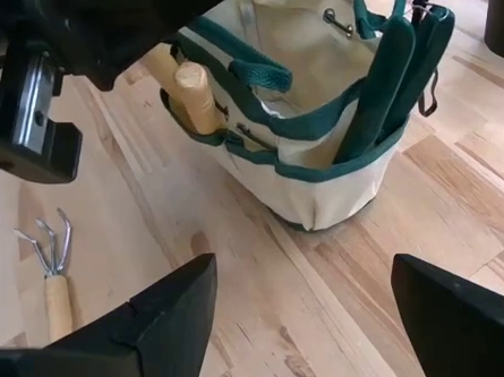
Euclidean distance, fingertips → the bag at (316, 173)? 4.5 inches
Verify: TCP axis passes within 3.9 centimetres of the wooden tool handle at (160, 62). nope
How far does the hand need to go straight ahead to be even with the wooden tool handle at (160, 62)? 4.7 inches
